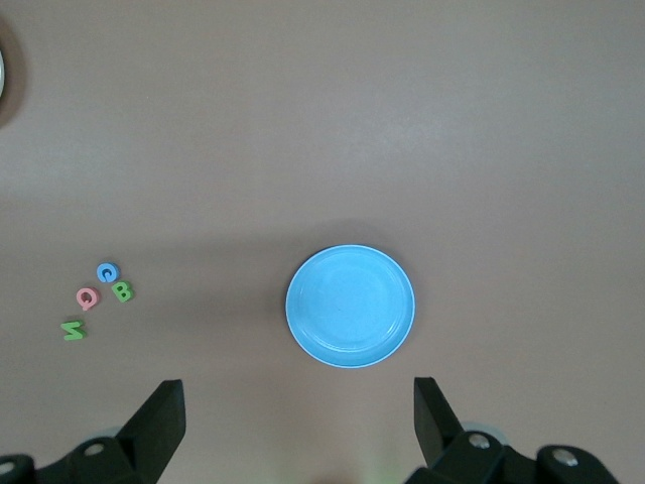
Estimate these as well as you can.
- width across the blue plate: 197 mm.
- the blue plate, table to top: 18 mm.
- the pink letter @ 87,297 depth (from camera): 628 mm.
